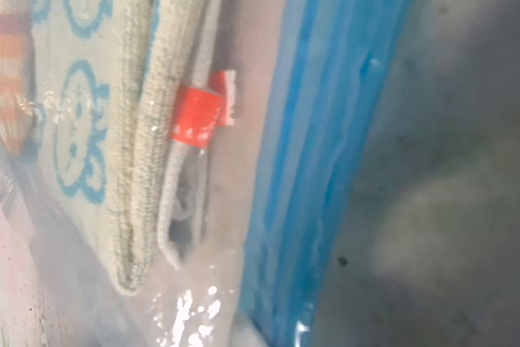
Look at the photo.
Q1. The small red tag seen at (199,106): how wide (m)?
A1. 0.014 m

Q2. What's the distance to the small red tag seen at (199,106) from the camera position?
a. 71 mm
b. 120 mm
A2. b

